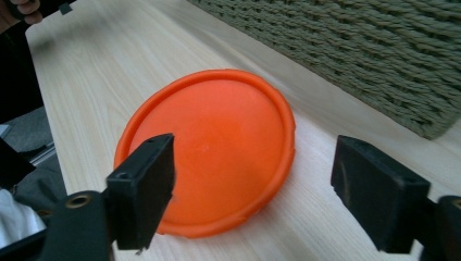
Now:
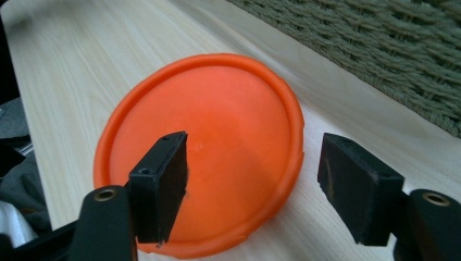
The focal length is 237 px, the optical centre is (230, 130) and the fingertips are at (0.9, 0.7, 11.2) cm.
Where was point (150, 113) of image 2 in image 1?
[162, 120]
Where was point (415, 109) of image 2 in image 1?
[389, 114]
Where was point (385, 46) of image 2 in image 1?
[361, 62]
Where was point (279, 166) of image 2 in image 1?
[273, 163]
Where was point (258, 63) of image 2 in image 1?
[257, 77]
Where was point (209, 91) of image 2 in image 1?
[214, 101]
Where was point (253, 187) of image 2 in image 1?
[251, 180]
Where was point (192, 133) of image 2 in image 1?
[199, 136]
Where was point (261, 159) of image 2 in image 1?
[258, 157]
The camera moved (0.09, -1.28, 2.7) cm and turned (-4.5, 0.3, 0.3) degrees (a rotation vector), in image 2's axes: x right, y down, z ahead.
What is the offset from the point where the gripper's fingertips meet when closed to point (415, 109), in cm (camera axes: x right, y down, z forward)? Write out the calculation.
In image 1: (389, 114)
Lens distortion: small
With the camera's turn undone = (389, 114) rotated by (4.5, -0.3, -0.3) degrees = (388, 94)
Shift in x = 388 - 415 = -27 px
Pixels from centre = 388 - 230 = 158 px
Depth = (focal length * move right - pixels from centre * move ahead) / shift = (237 * 0.09 - 158 * 2.7) / (-27) = (21.33 - 426.6) / (-27) = -405.27 / (-27) = 15.0 cm
Right of the camera: about 11.9 cm
Down from the camera: about -1.3 cm
Offset = (right, down, depth) - fingertips = (11.9, -1.3, 15.0) - (0.9, 0.7, 11.2) = (11.0, -2.0, 3.8) cm
Between the fingers? no
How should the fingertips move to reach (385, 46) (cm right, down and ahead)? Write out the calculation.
In image 1: (361, 62)
Lens distortion: small
With the camera's turn undone = (361, 62) rotated by (4.5, -0.3, -0.3) degrees = (362, 41)
Shift in x = 362 - 385 = -23 px
Pixels from centre = 362 - 230 = 132 px
Depth = (focal length * move right - pixels from centre * move ahead) / shift = (237 * 0.09 - 132 * 2.7) / (-23) = (21.33 - 356.4) / (-23) = -335.07 / (-23) = 14.6 cm
Right of the camera: about 9.7 cm
Down from the camera: about -5.2 cm
Offset = (right, down, depth) - fingertips = (9.7, -5.2, 14.6) - (0.9, 0.7, 11.2) = (8.8, -5.9, 3.4) cm
Between the fingers? no
